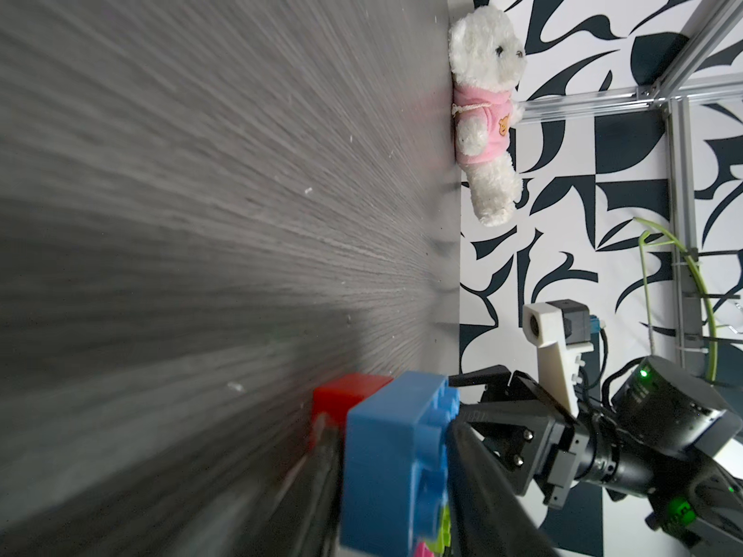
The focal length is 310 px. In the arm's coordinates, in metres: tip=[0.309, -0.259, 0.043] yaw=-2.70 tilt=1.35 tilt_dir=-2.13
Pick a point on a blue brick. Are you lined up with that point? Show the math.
Blue brick: pixel (391, 482)
Spot straight below the gripper: (314, 434)
Offset right in the picture ≈ -0.024 m, ignoring height (the point only appears right of the landing spot because of the viewpoint)
Offset up in the picture ≈ 0.003 m
Picture right, in the arm's axes = (cos(yaw), sin(yaw)) = (cos(-2.70), sin(-2.70)) = (-0.904, -0.427)
Picture up, in the arm's axes = (-sin(yaw), cos(yaw)) = (0.427, -0.904)
Move = offset right · picture right + offset up · picture up = -0.024 · (-0.904, -0.427) + 0.003 · (0.427, -0.904) = (0.023, 0.008) m
Target = tip + move = (0.309, -0.259) + (0.023, 0.008) = (0.332, -0.251) m
Length of the move = √(0.023² + 0.008²) = 0.024 m
Lined up (within 0.02 m)? 0.024 ≥ 0.02, so no
